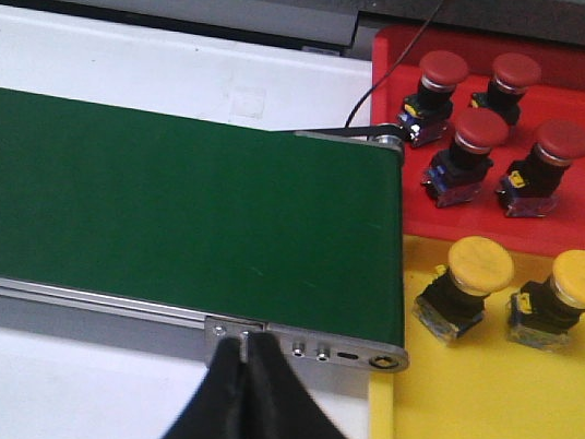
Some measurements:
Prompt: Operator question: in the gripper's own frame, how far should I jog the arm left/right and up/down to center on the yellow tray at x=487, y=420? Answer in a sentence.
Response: In the end effector's frame, pointing the fingers straight at the yellow tray at x=487, y=420 calls for a shift of 15.0 cm right and 15.7 cm down.

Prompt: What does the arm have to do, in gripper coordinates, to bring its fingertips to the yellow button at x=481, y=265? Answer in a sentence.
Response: It's 13.8 cm right, 5.8 cm down and 18.7 cm forward.

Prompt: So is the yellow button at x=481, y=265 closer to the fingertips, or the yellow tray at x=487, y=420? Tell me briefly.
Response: Should be the yellow button.

